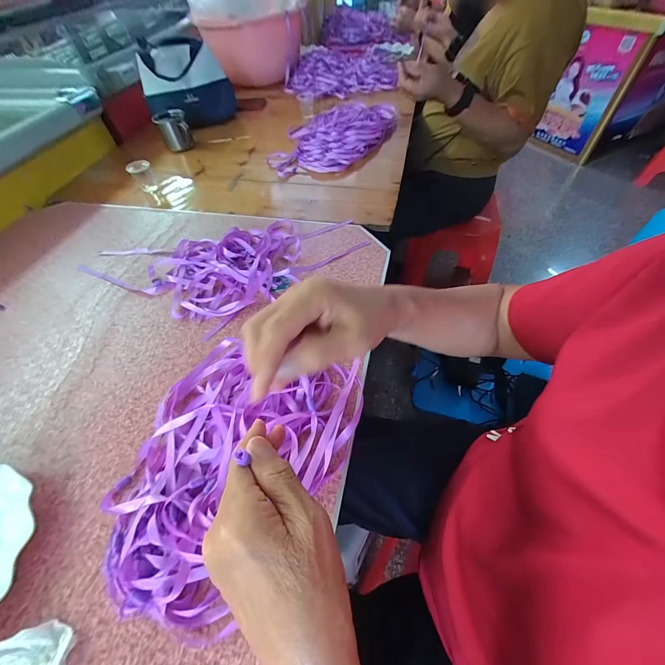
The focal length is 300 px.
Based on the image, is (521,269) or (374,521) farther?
(521,269)

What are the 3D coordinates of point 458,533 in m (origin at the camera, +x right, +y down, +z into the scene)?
(0.133, 0.212, 0.321)

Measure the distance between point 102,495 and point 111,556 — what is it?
0.072 meters

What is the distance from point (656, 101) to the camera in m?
1.472

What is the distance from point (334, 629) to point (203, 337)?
394mm

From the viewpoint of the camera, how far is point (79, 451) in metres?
0.371

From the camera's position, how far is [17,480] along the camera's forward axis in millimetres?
340

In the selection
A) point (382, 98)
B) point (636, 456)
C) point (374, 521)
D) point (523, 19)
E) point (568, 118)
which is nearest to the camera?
point (636, 456)

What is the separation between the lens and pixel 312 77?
3.439ft

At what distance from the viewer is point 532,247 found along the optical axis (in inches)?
57.50

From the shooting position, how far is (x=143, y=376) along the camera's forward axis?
42.9 centimetres

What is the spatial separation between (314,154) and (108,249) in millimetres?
501

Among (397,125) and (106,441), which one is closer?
(106,441)

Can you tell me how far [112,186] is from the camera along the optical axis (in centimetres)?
77.1

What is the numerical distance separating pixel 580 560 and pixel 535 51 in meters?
0.833

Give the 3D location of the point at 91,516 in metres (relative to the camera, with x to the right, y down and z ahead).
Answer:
(-0.261, 0.199, 0.330)

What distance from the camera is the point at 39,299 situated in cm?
53.3

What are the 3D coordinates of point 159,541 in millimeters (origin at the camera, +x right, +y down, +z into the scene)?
(-165, 200, 291)

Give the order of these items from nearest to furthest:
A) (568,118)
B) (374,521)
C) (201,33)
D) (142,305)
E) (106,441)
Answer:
(106,441) → (374,521) → (142,305) → (201,33) → (568,118)

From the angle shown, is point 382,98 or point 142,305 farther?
point 382,98

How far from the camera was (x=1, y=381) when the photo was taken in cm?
43.7

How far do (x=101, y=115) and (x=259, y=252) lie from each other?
762 mm

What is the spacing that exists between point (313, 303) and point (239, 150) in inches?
33.02
